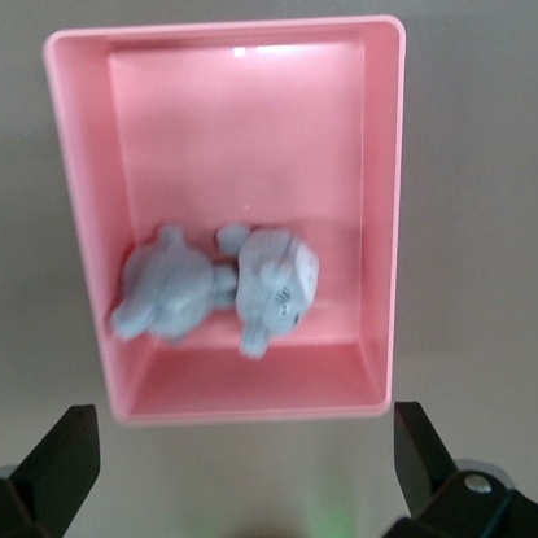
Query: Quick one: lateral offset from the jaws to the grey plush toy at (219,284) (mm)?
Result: Looks like 41 millimeters to the left.
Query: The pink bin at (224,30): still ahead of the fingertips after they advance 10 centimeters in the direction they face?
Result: yep
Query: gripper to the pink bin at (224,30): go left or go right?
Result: Left, I think.
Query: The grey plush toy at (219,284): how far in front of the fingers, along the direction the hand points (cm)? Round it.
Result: Approximately 29 centimeters.
